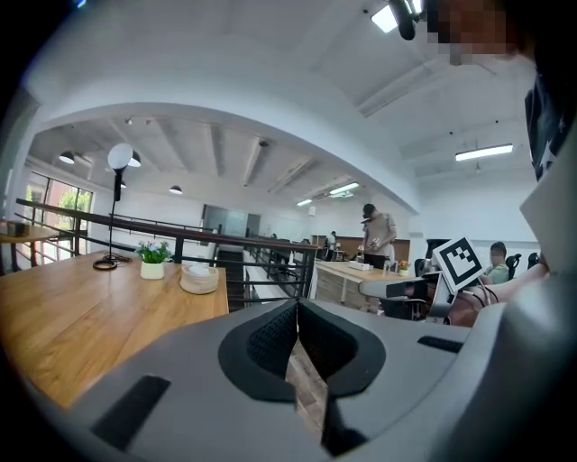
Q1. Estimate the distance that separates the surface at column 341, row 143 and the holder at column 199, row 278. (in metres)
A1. 2.15

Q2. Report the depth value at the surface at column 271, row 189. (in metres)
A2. 6.45

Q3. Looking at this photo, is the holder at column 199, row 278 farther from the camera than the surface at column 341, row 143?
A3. no

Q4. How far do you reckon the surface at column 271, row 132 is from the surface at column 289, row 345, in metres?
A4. 1.76

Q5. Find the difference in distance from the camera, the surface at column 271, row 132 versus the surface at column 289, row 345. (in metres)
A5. 1.24

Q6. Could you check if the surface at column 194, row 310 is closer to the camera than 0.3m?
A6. no

